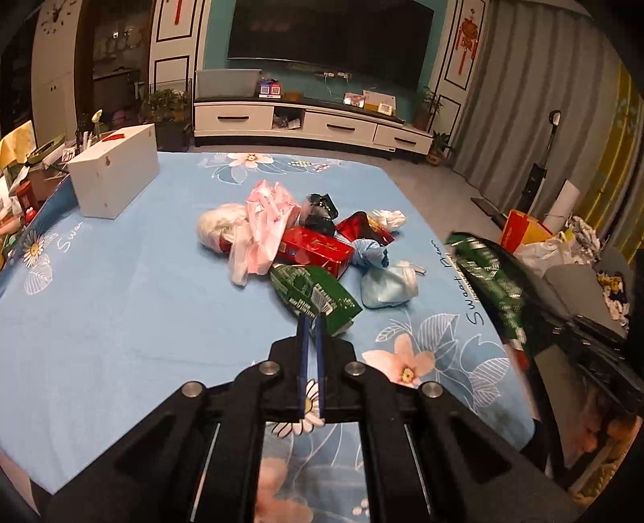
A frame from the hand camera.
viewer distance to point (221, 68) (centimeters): 144.3
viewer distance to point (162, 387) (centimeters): 17.4
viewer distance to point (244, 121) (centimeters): 156.5
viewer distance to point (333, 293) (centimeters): 22.3
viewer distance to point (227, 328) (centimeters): 23.5
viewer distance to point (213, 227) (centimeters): 27.5
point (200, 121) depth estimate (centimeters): 148.6
